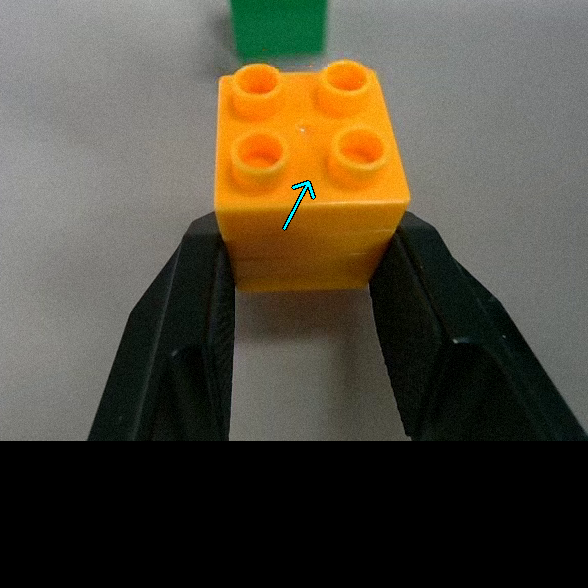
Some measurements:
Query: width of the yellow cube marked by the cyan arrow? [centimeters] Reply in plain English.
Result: Edge to edge, the yellow cube marked by the cyan arrow spans 3.4 centimetres.
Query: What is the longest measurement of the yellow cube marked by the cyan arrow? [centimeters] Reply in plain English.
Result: Lengthwise, the yellow cube marked by the cyan arrow comes in at around 4.9 centimetres.
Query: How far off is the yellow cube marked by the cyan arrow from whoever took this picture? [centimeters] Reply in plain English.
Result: The camera sees the yellow cube marked by the cyan arrow at a depth of 7.1 centimetres.
